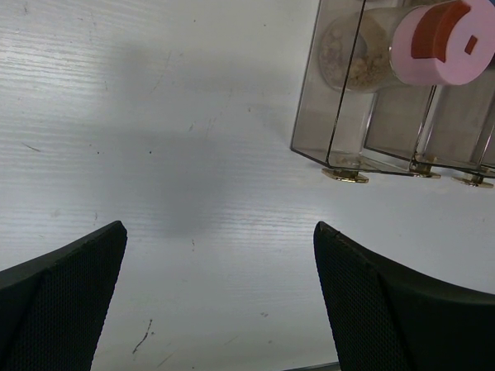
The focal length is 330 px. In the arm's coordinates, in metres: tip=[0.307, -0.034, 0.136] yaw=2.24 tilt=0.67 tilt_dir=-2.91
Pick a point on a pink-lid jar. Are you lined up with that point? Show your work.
Pink-lid jar: at (440, 44)
Spot straight below the gripper: (174, 168)
Error right in the picture ≈ 0.133 m
Error up in the picture ≈ 0.086 m
Picture right, in the arm's axes = (cos(yaw), sin(yaw)) = (cos(2.24), sin(2.24)) = (-0.620, 0.784)
Picture up, in the arm's axes = (-sin(yaw), cos(yaw)) = (-0.784, -0.620)
Move = error right * picture right + error up * picture up = 0.133 * (-0.620, 0.784) + 0.086 * (-0.784, -0.620) = (-0.150, 0.051) m
New position = tip + move = (0.307, -0.034) + (-0.150, 0.051) = (0.157, 0.017) m
Distance to move = sqrt((-0.150)^2 + 0.051^2) = 0.158 m
Lined up (within 0.02 m)? 0.158 >= 0.02, so no
